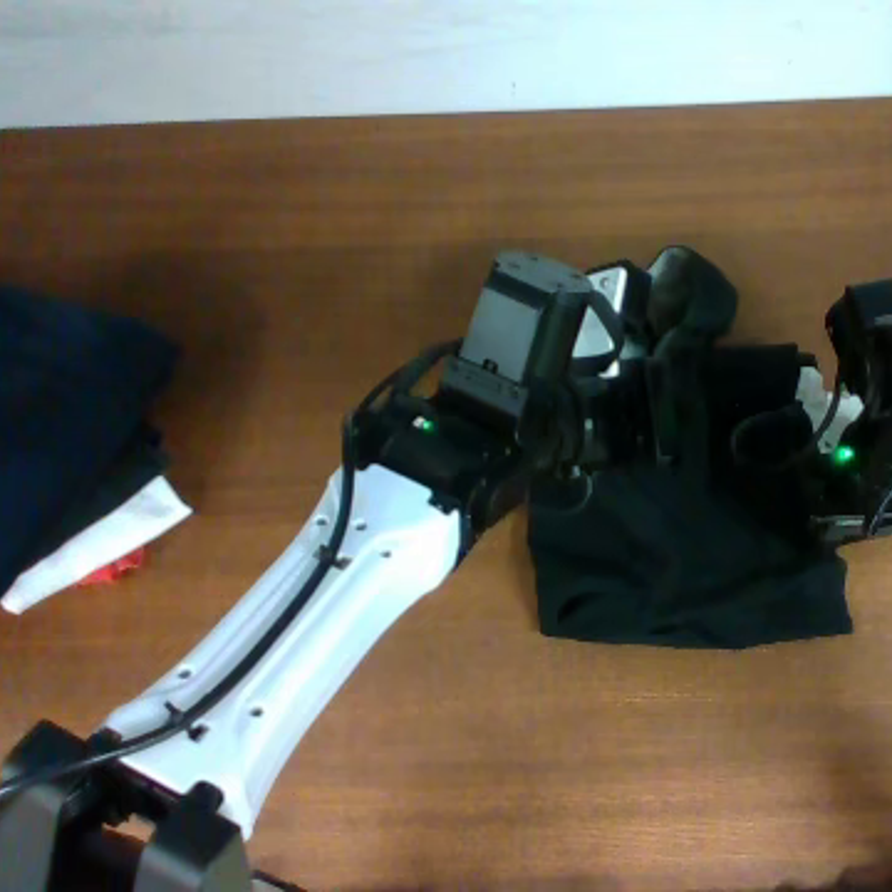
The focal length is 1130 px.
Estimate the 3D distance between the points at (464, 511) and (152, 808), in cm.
18.6
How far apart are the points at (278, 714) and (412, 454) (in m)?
0.146
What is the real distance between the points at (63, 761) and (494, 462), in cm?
22.8
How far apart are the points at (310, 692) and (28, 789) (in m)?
0.108
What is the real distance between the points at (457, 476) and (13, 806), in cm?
22.7
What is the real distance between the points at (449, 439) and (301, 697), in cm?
15.0
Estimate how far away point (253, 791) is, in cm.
44.1
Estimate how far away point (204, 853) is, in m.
0.402
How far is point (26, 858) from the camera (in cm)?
42.1
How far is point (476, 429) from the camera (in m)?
0.569
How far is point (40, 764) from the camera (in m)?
0.415
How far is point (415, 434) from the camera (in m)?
0.558
